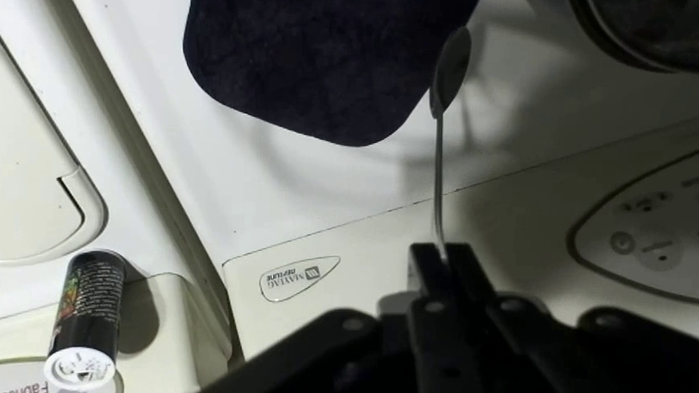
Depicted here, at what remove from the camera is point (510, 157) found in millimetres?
465

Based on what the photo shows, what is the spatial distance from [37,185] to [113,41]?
108 millimetres

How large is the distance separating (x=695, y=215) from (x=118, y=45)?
424 millimetres

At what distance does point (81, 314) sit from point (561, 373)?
347 mm

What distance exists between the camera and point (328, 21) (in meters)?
0.336

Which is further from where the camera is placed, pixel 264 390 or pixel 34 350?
pixel 34 350

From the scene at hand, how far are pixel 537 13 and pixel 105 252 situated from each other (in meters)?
0.339

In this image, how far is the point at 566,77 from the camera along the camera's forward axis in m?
0.425

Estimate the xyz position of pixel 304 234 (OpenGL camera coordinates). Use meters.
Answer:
(-0.035, -0.030, -0.460)

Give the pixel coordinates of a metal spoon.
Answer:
(451, 69)

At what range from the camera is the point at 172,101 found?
35.7 centimetres

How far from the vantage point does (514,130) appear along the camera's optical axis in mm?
446

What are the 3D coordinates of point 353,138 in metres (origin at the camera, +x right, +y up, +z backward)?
(0.003, 0.039, -0.398)

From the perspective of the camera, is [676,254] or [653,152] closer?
[676,254]

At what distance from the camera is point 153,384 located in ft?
1.366

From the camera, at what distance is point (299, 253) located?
17.94 inches

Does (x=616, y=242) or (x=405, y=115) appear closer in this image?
(x=405, y=115)

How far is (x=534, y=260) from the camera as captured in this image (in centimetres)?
44.6
